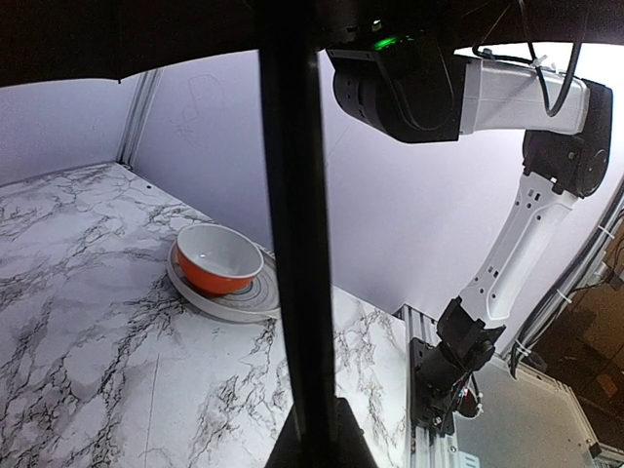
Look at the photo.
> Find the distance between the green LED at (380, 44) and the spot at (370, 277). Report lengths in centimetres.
54.5 cm.
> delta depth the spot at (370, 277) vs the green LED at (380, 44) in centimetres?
51.0 cm.
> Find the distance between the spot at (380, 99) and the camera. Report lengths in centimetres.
16.8 cm.
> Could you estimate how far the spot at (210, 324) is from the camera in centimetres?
37.7 cm.
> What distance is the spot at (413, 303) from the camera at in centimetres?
66.0 cm.
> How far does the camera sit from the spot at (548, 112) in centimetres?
22.1 cm.
